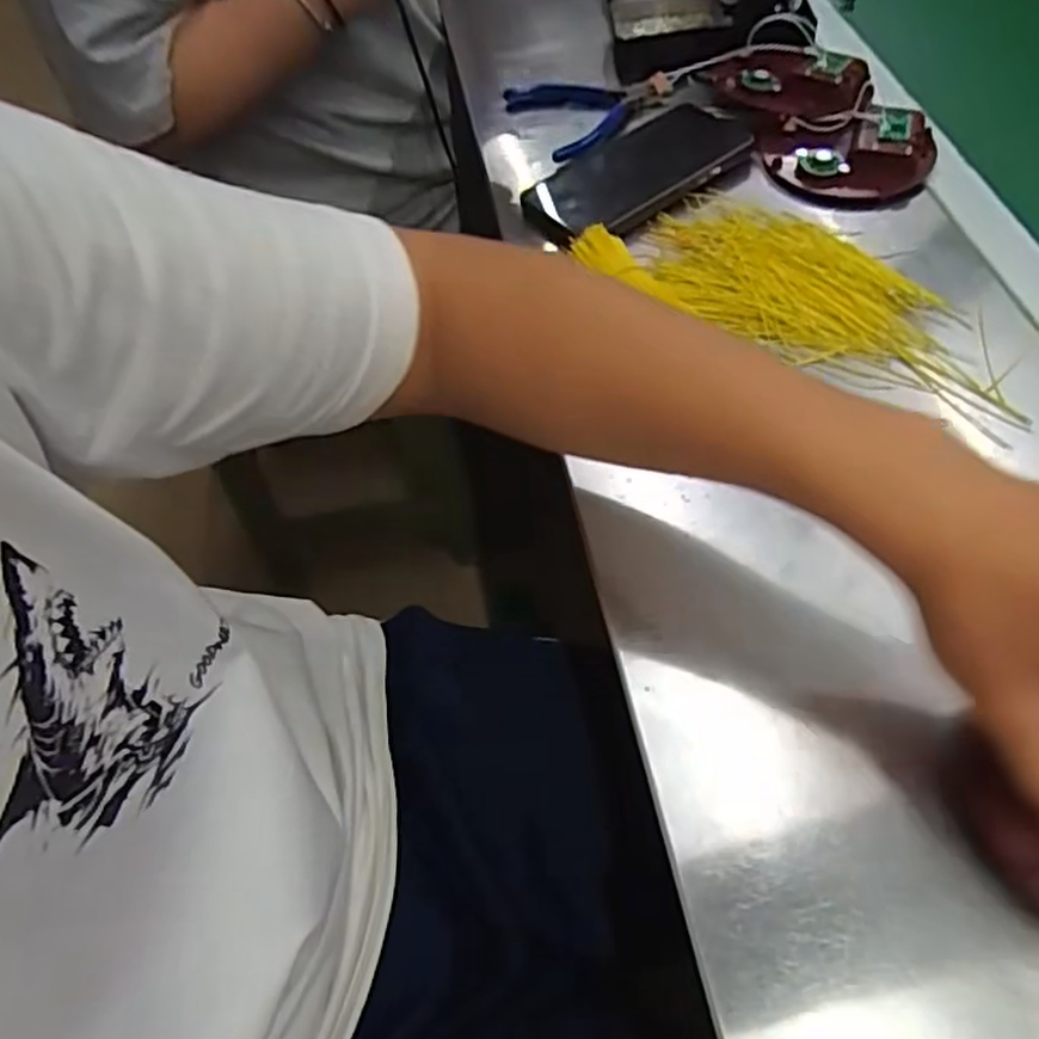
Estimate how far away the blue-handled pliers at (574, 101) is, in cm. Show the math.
Opposite edges: (503, 94), (649, 94)
Actual size across the view: about 11.7 cm
Apparent size = 649 - 503 = 146 px
Focal length: about 780 px
Distance = focal length * actual size / apparent size = 780 * 11.7 / 146 = 62.5 cm
